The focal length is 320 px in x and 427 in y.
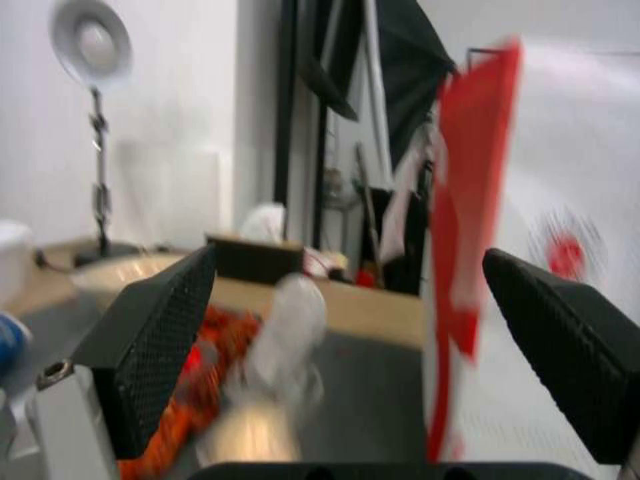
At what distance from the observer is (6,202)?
41.30 inches

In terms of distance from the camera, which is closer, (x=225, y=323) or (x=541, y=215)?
(x=541, y=215)

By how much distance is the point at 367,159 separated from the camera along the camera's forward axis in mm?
2855

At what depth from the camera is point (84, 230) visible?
0.998 meters

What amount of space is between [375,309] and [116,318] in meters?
0.659

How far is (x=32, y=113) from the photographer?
0.977 meters

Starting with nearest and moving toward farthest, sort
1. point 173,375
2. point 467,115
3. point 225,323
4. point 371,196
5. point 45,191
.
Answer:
1. point 173,375
2. point 467,115
3. point 225,323
4. point 45,191
5. point 371,196

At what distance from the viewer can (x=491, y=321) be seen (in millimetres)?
217

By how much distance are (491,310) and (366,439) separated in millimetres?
206

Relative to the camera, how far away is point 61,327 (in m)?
0.536

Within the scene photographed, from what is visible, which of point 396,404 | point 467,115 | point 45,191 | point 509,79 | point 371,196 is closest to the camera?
point 509,79

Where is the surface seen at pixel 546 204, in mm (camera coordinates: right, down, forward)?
(142, -17, 202)

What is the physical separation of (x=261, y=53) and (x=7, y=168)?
0.874 meters

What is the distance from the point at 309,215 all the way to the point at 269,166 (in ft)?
1.127

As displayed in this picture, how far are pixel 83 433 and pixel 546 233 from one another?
0.239 meters

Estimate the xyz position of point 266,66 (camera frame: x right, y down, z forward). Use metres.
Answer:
(-0.171, -0.406, 0.999)

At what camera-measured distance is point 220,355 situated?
1.481 feet

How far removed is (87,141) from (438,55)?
1.301 m

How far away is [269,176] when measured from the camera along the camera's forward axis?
1.086 meters

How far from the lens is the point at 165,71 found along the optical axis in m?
0.865

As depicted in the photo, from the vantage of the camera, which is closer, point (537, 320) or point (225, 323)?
point (537, 320)

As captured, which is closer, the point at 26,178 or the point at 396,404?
the point at 396,404

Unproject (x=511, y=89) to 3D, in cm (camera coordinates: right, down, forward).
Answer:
(11.0, -6.5, 18.5)
